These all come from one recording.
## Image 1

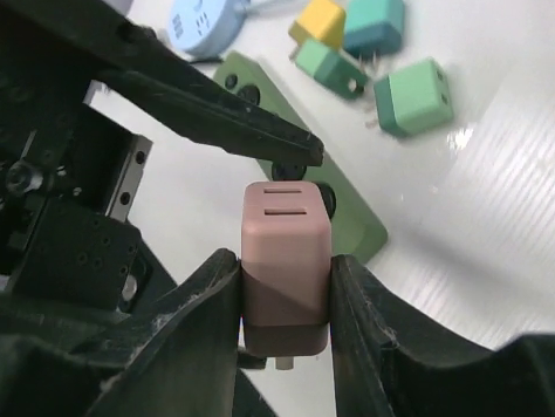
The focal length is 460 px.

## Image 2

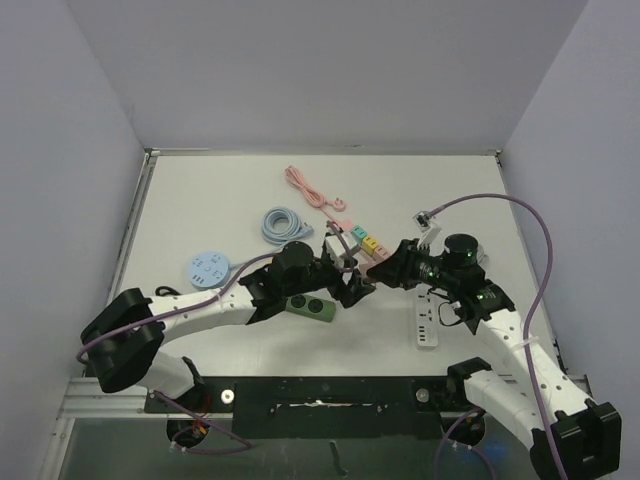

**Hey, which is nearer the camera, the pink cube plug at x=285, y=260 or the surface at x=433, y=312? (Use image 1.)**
Of the pink cube plug at x=285, y=260 and the surface at x=433, y=312, the one in front from the camera's view is the pink cube plug at x=285, y=260.

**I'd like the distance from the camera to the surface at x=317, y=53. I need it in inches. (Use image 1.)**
The depth at the surface at x=317, y=53 is 13.9 inches.

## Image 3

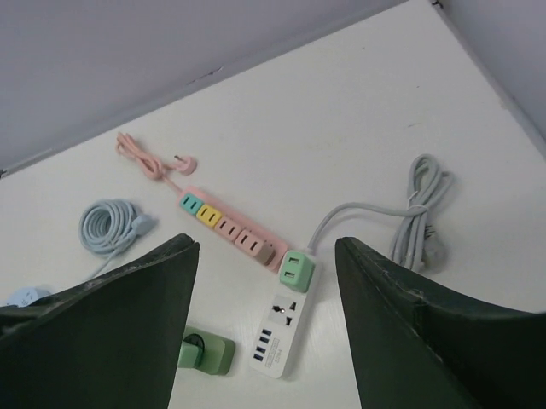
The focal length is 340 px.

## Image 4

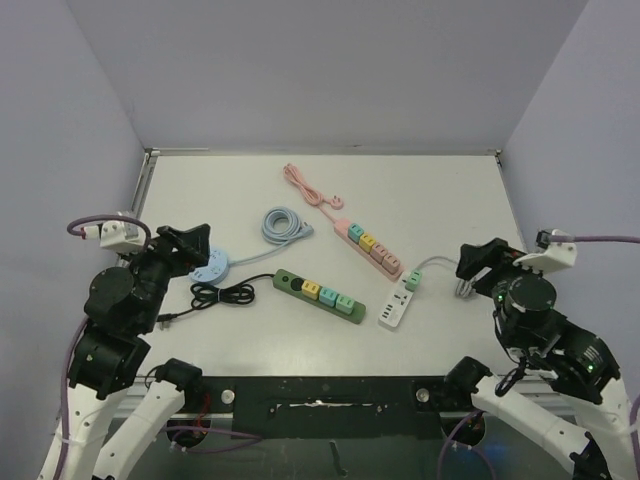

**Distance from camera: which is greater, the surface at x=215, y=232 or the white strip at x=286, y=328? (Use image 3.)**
Of the surface at x=215, y=232 and the white strip at x=286, y=328, the one sitting further away is the surface at x=215, y=232.

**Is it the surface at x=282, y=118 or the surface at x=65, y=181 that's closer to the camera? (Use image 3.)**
Comparing how far the surface at x=282, y=118 and the surface at x=65, y=181 are from the camera, the nearer is the surface at x=282, y=118.

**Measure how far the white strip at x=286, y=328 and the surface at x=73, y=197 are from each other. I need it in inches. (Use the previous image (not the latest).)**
The real-world distance between the white strip at x=286, y=328 and the surface at x=73, y=197 is approximately 22.8 inches.

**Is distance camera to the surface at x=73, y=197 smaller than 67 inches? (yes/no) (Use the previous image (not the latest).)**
Yes

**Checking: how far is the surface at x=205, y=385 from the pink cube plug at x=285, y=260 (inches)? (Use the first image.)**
distance from the surface at x=205, y=385 to the pink cube plug at x=285, y=260 is roughly 1.8 inches

